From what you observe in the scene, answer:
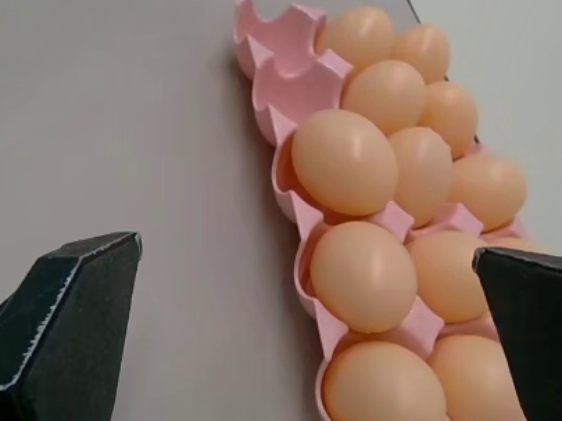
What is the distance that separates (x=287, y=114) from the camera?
0.853 feet

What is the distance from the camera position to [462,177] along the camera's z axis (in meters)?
0.266

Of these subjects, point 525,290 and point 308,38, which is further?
point 308,38

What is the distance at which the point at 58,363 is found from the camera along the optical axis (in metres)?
0.064

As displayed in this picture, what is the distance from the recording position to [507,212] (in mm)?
268

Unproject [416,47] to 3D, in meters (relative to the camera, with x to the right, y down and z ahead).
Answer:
(0.075, -0.090, 0.303)

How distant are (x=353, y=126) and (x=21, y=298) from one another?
0.576 feet

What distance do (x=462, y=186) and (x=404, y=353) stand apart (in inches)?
4.16

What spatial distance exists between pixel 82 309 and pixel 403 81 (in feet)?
0.740

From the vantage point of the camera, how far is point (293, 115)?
260 millimetres

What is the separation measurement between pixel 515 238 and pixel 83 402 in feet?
0.784

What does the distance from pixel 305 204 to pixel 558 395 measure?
0.143m

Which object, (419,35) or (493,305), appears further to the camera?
(419,35)

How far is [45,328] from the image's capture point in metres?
0.062

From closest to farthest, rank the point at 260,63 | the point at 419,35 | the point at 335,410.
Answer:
the point at 335,410 < the point at 260,63 < the point at 419,35

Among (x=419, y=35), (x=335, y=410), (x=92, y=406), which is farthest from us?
(x=419, y=35)

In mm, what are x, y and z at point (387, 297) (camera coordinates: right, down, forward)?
(38, 31, 195)

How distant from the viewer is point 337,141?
0.221 metres

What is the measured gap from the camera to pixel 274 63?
0.257 metres

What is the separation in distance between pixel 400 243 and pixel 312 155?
0.160ft

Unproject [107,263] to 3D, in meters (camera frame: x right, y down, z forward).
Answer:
(-0.027, 0.008, 0.084)

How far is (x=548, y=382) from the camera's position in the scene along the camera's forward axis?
0.262 feet

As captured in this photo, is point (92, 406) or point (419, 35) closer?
point (92, 406)
